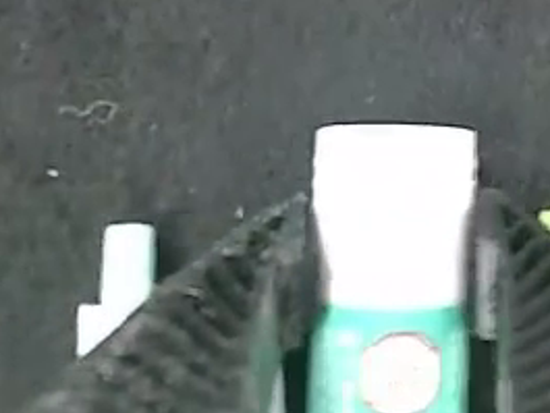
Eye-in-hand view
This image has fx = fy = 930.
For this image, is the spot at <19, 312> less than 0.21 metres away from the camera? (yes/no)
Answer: Yes
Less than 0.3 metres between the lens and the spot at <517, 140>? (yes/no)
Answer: Yes
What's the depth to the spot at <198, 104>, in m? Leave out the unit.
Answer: 0.128
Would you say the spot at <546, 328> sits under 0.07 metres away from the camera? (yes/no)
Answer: No
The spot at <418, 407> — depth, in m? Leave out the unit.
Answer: 0.121
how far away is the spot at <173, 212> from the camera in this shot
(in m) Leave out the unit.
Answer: 0.131
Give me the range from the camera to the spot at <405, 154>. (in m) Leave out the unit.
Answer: 0.119
